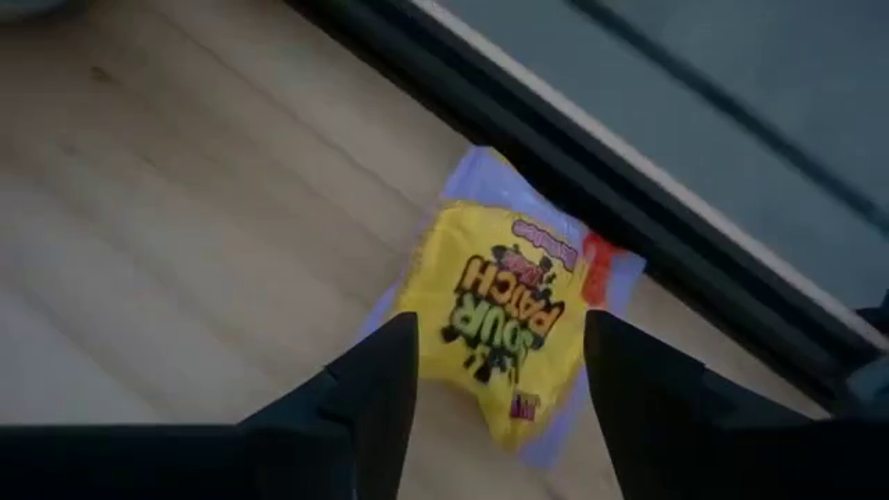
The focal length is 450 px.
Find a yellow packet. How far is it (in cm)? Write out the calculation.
Position in the image: (492, 285)
Edges: (409, 267), (577, 368)
Size in pixels = sqrt((577 - 409)^2 + (368 - 267)^2) = 196 px
Real size ≈ 6.4 cm
Distance = focal length * real size / size in pixels = 450 * 6.4 / 196 = 14.7 cm
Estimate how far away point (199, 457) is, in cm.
3.7
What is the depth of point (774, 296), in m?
0.158
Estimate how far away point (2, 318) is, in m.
0.134
